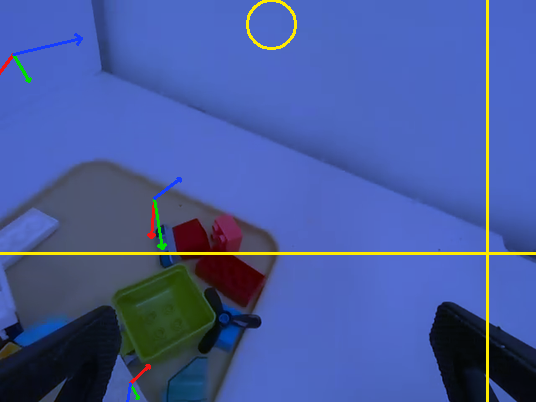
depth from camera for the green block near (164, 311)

about 11.4 in

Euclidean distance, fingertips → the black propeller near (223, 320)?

about 8.5 in

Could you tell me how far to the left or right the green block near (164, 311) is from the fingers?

3.9 in left

